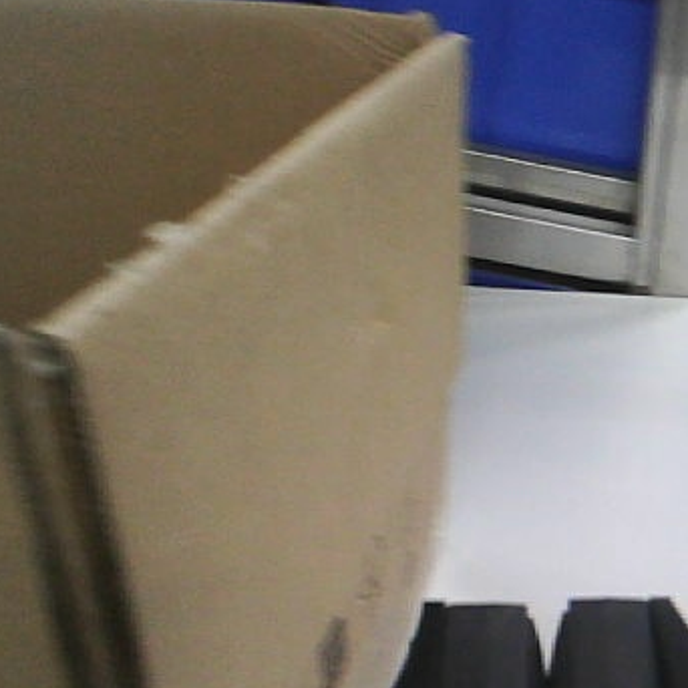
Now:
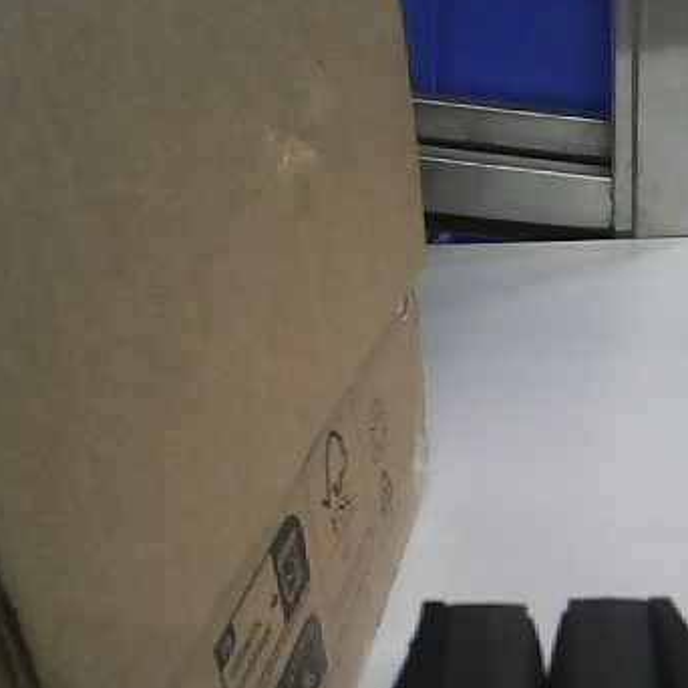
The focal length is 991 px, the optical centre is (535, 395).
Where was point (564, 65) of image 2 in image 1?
[599, 128]
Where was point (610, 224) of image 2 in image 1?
[629, 279]
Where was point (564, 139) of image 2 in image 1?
[593, 195]
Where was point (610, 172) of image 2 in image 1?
[633, 231]
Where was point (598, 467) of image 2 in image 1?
[599, 534]
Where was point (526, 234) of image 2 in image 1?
[550, 279]
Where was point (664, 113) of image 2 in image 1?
out of view
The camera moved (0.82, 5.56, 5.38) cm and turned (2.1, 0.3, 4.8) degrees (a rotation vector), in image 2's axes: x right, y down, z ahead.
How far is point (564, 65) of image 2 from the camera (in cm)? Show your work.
Same point in image 1: (599, 128)
Lens distortion: small
With the camera's turn undone = (599, 128) rotated by (-2.1, -0.3, -4.8) degrees = (572, 162)
Disparity in y = 162 - 65 = 97 px
Pixels from centre = 162 - 395 = -233 px
Depth = (focal length * move down - pixels from centre * move ahead) / disparity = (991 * 5.56 - (-233) * 5.38) / 97 = (5509.96 - (-1253.54)) / 97 = 6763.5 / 97 = 69.7 cm
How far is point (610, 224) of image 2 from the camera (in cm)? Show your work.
Same point in image 1: (629, 279)
Lens distortion: small
With the camera's turn undone = (629, 279) rotated by (-2.1, -0.3, -4.8) degrees = (615, 308)
Disparity in y = 308 - 224 = 84 px
Pixels from centre = 308 - 395 = -87 px
Depth = (focal length * move down - pixels from centre * move ahead) / disparity = (991 * 5.56 - (-87) * 5.38) / 84 = (5509.96 - (-468.06)) / 84 = 5978.02 / 84 = 71.2 cm
